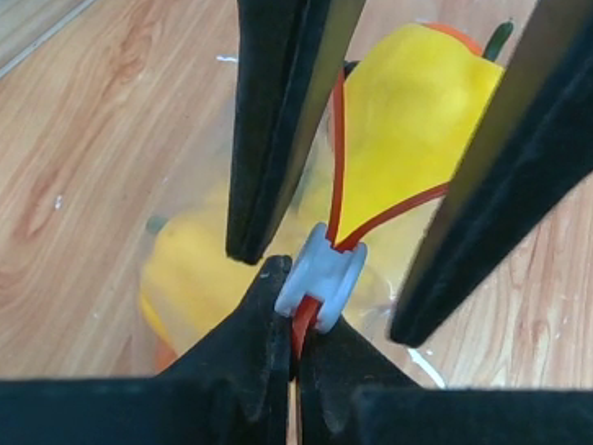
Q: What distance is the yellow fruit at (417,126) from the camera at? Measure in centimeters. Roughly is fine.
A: 20
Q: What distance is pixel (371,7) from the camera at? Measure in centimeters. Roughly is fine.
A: 48
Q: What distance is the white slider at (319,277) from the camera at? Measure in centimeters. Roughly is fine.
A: 10
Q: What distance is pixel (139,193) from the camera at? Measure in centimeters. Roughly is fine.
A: 40
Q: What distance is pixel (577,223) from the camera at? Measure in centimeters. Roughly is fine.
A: 39
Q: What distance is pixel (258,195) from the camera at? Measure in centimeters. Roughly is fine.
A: 9
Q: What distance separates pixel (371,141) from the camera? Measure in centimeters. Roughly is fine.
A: 20
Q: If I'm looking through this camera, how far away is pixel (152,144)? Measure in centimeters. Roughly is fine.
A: 41
